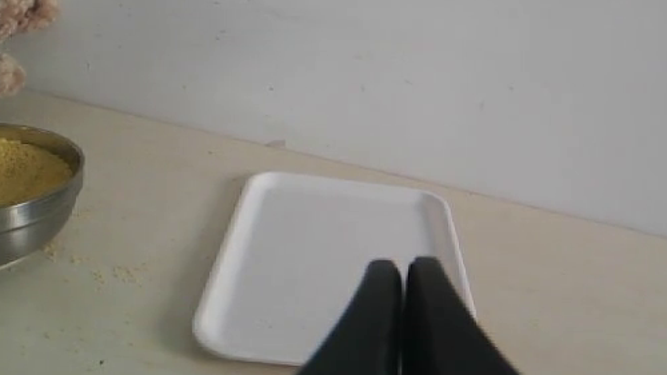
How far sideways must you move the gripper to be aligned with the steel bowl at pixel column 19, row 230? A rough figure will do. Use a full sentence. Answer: Measured left/right from the fingertips, the steel bowl at pixel column 19, row 230 sits 0.25 m left.
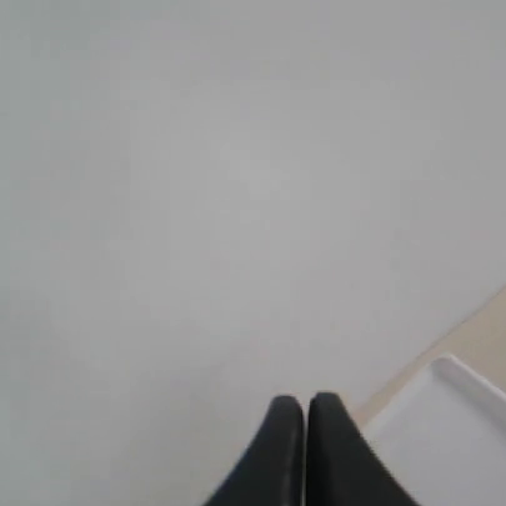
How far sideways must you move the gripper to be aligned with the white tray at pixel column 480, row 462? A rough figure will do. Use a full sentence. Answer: Measured left/right from the fingertips, the white tray at pixel column 480, row 462 sits 0.14 m right.
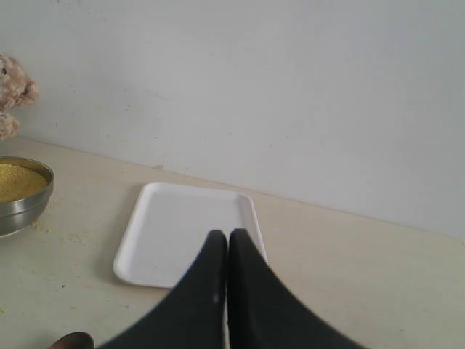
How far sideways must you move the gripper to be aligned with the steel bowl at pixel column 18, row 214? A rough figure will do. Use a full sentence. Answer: Measured left/right from the fingertips, the steel bowl at pixel column 18, row 214 sits 0.25 m left.
